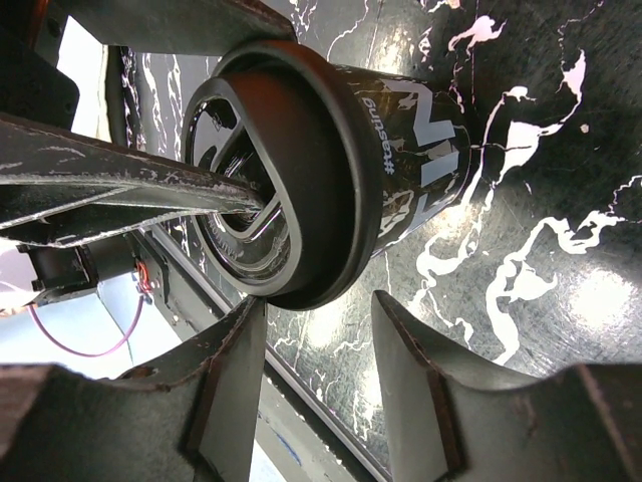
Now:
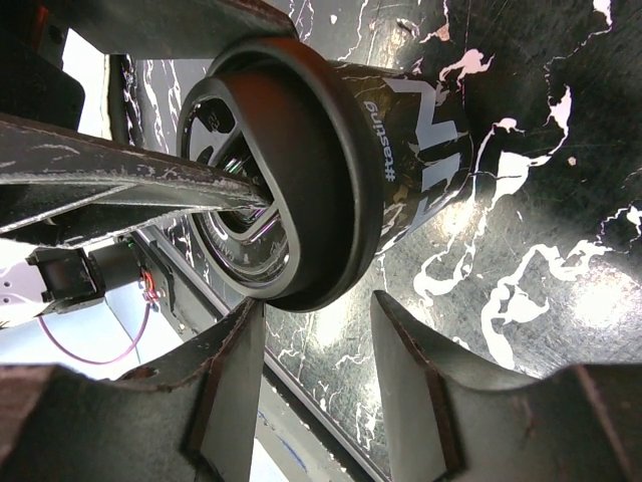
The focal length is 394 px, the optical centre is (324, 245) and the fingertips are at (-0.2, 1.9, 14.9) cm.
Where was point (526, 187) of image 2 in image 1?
[535, 158]
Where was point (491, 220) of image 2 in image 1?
[498, 194]
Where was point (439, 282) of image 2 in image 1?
[443, 261]
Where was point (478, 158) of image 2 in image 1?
[487, 129]
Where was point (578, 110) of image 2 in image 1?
[592, 75]
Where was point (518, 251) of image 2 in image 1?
[526, 225]
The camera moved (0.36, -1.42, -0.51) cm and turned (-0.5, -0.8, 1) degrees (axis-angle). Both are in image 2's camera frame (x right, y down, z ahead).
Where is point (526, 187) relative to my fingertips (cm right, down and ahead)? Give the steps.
Same point in image 1: (535, 158)
Lens distortion: small
Without the rotation = (535, 158) rotated by (0.5, 0.8, -1) degrees = (541, 150)
Shift in y = 150 - 187 = -37 px
Pixels from centre = 150 - 245 = -95 px
Depth = (focal length * move down - pixels from centre * move ahead) / shift = (394 * (-1.42) - (-95) * (-0.51)) / (-37) = (-559.48 - 48.45) / (-37) = -607.93 / (-37) = 16.4 cm
Right of the camera = (x - centre x) * depth / focal length = (526 - 324) * 16.4 / 394 = 8.4 cm
Down from the camera = (y - centre y) * depth / focal length = (187 - 245) * 16.4 / 394 = -2.4 cm
Offset = (right, down, depth) - fingertips = (8.4, -2.4, 16.4) - (-0.2, 1.9, 14.9) = (8.6, -4.3, 1.5) cm
Would closing now pinch that exact spot? no
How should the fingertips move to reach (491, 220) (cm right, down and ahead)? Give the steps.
Same point in image 1: (498, 194)
Lens distortion: small
Without the rotation = (498, 194) rotated by (0.5, 0.8, -1) degrees = (504, 187)
Shift in y = 187 - 220 = -33 px
Pixels from centre = 187 - 245 = -58 px
Depth = (focal length * move down - pixels from centre * move ahead) / shift = (394 * (-1.42) - (-58) * (-0.51)) / (-33) = (-559.48 - 29.58) / (-33) = -589.06 / (-33) = 17.9 cm
Right of the camera = (x - centre x) * depth / focal length = (491 - 324) * 17.9 / 394 = 7.6 cm
Down from the camera = (y - centre y) * depth / focal length = (220 - 245) * 17.9 / 394 = -1.1 cm
Offset = (right, down, depth) - fingertips = (7.6, -1.1, 17.9) - (-0.2, 1.9, 14.9) = (7.8, -3.0, 3.0) cm
Would closing now pinch that exact spot? no
